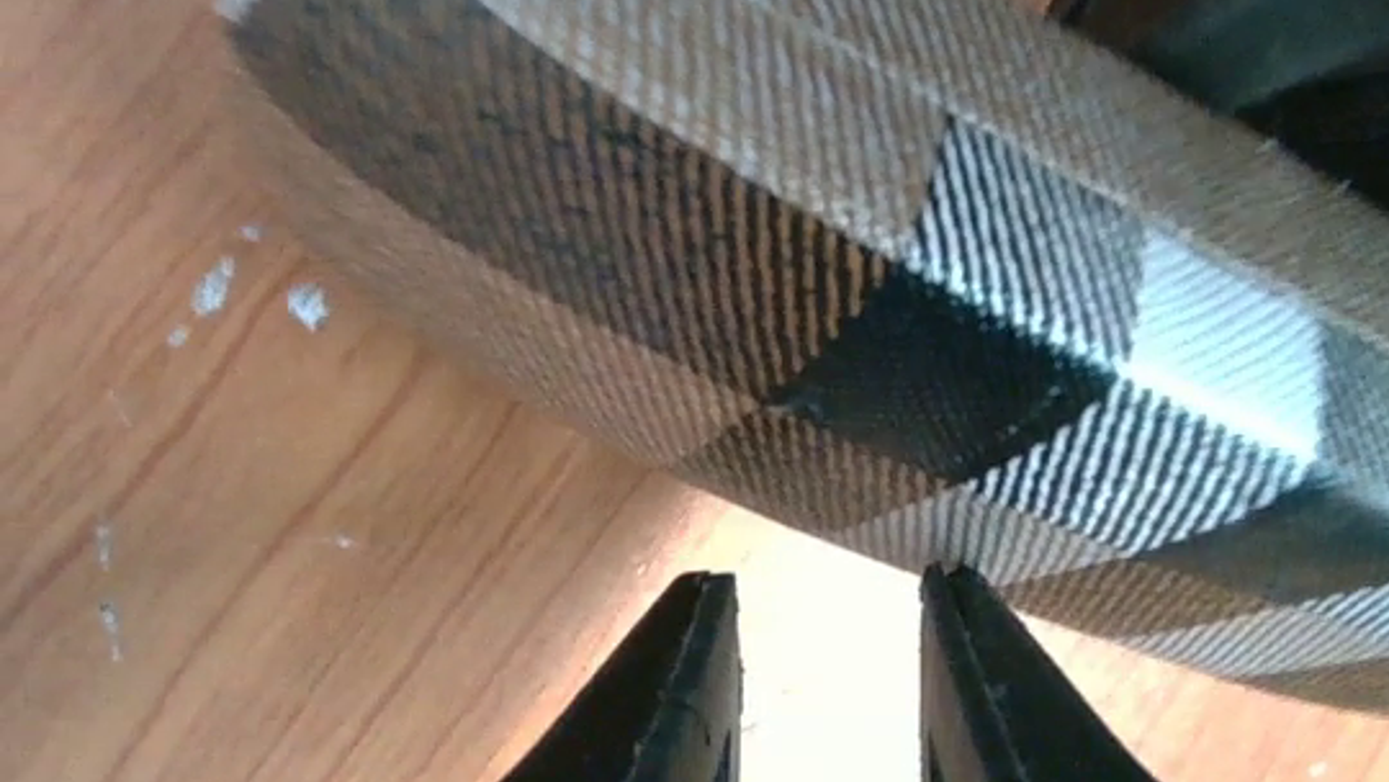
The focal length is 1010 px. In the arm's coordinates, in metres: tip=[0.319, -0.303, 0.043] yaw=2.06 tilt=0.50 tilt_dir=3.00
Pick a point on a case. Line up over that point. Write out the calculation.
Case: pixel (850, 237)
Going straight down, the gripper lands at: (755, 544)
Offset right in the picture: about -0.010 m (measured parallel to the ground, though from here the point appears right of the landing spot)
Offset up in the picture: about 0.037 m
Picture right, in the arm's axes = (cos(yaw), sin(yaw)) = (cos(2.06), sin(2.06)) = (-0.470, 0.883)
Picture up, in the arm's axes = (-sin(yaw), cos(yaw)) = (-0.883, -0.470)
Move = offset right * picture right + offset up * picture up = -0.010 * (-0.470, 0.883) + 0.037 * (-0.883, -0.470) = (-0.028, -0.026) m
New position = tip + move = (0.319, -0.303) + (-0.028, -0.026) = (0.291, -0.329) m
Length of the move = sqrt((-0.028)^2 + (-0.026)^2) = 0.038 m
Already lined up (within 0.02 m)? 0.038 >= 0.02, so no
